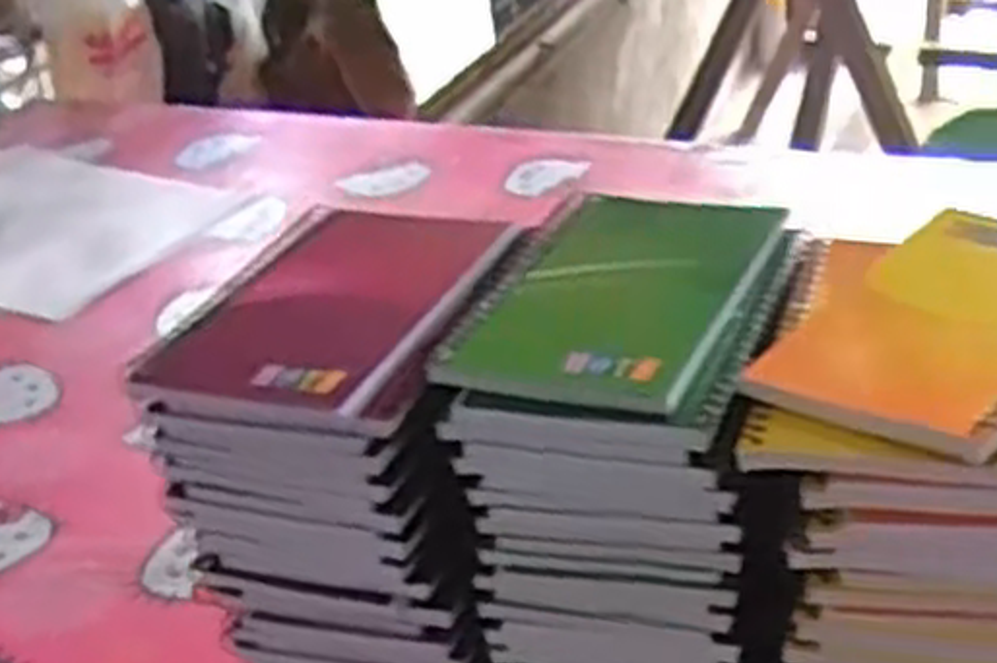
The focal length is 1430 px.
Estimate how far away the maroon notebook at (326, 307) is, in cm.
50.0
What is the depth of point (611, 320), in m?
0.478
